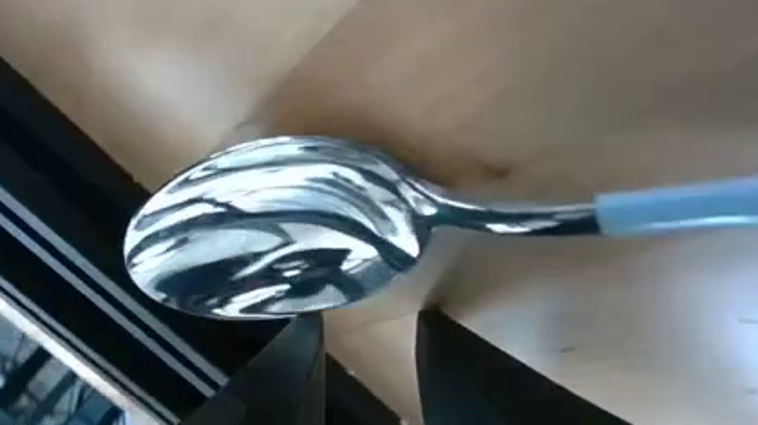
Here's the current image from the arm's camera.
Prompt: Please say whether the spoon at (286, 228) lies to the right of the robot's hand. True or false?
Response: False

